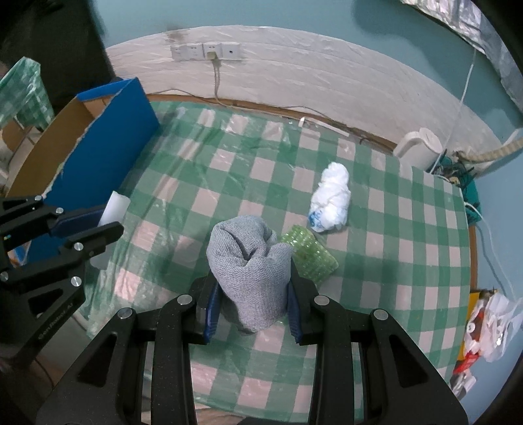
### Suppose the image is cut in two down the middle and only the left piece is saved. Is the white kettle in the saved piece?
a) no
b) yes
a

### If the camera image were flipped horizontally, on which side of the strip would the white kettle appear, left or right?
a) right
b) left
b

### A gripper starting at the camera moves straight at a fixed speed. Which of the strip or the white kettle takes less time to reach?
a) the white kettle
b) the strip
b

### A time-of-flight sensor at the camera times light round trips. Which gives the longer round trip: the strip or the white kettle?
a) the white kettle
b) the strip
a

